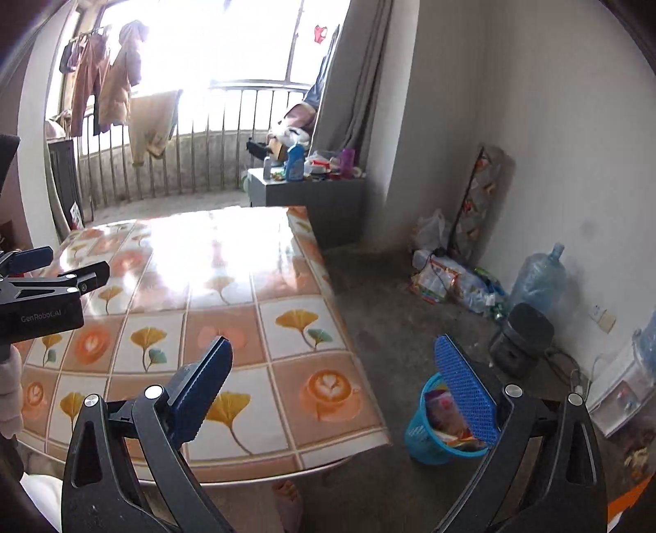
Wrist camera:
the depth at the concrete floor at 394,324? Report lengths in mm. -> 1017 mm
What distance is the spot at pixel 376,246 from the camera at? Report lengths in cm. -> 152.3 cm
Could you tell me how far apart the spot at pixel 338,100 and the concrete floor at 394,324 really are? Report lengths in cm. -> 129.2 cm
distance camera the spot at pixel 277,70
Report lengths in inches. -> 72.1 in
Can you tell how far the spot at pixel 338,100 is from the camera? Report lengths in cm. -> 127.6 cm
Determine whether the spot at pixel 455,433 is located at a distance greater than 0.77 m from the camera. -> no
